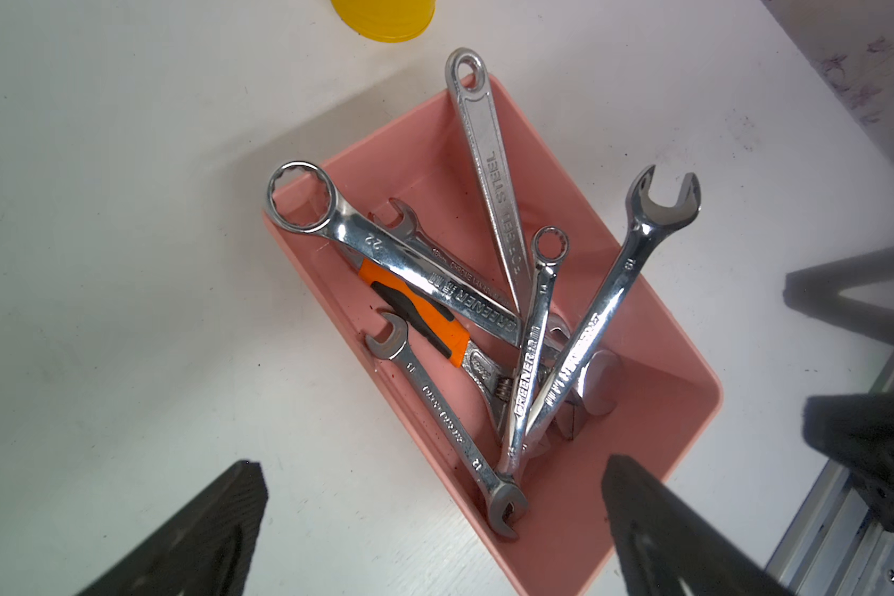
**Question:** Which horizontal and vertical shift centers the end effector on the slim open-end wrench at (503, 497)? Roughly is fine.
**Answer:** 42 millimeters right, then 131 millimeters down

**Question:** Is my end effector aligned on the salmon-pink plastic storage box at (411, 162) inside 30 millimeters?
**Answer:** no

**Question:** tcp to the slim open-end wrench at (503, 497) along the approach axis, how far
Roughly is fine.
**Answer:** 79 millimeters

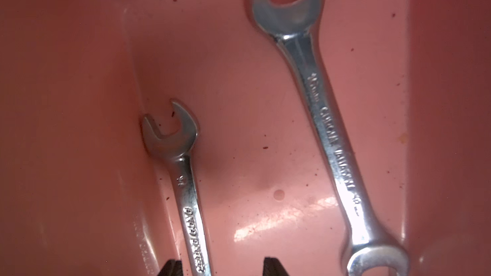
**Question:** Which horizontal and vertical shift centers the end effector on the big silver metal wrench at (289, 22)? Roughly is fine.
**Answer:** 29 millimeters right, then 88 millimeters up

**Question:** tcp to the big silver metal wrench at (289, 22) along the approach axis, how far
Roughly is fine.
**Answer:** 49 millimeters

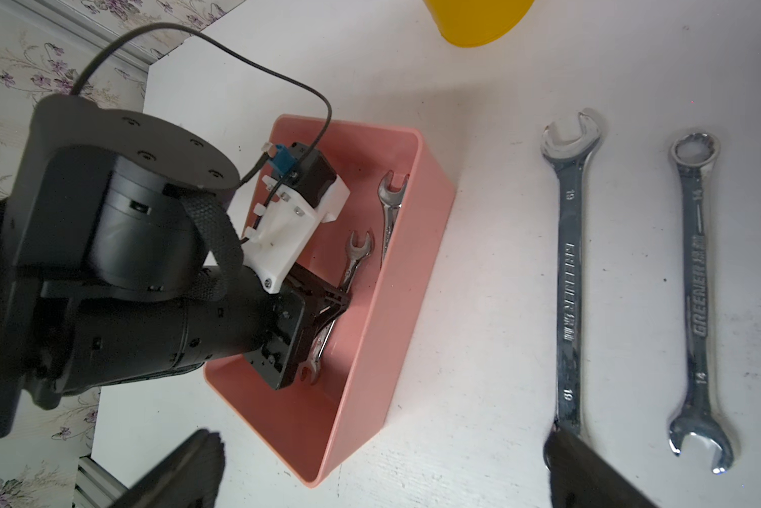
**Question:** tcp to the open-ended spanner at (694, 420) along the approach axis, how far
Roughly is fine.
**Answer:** 70 millimeters

